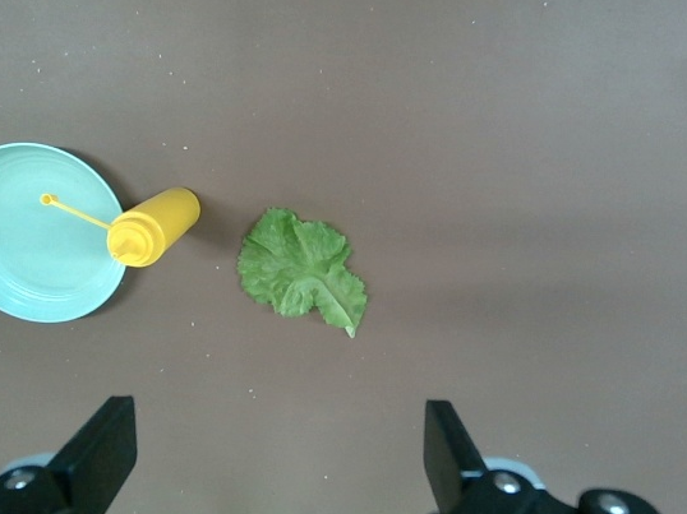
Figure out whether the yellow squeeze bottle lies left or right of the hand.
Options: right | left
=> left
What's the forward offset of the yellow squeeze bottle from the fingertips along the tool axis?
Options: 0.250 meters | 0.134 meters
=> 0.250 meters
Measure how far the yellow squeeze bottle sits above or below the gripper's centerline in the wrist view.
Options: up 0.034 meters | down 0.034 meters
=> up 0.034 meters
Report the distance the green lettuce leaf lies ahead of the fingertips along the gripper's heading.
Options: 0.266 meters | 0.383 meters
=> 0.383 meters
